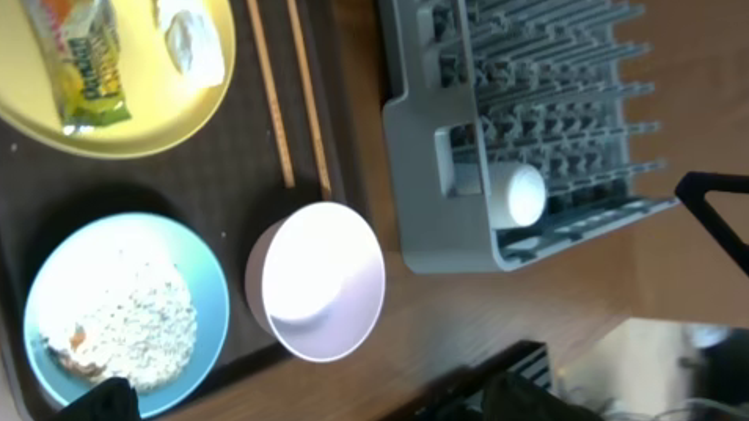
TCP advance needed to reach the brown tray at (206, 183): 281 millimetres
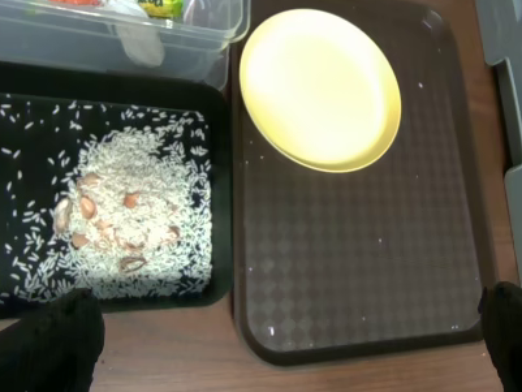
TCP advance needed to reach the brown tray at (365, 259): 265 millimetres
